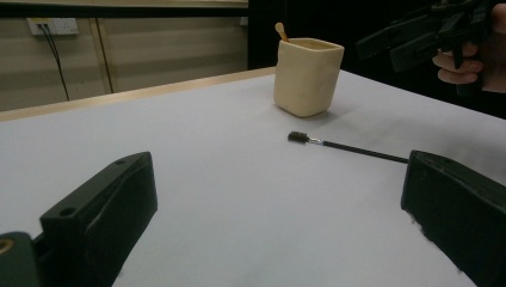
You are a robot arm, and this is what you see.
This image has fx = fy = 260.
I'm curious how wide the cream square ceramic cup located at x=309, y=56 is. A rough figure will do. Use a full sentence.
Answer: In reality, the cream square ceramic cup located at x=309, y=56 is 98 mm wide.
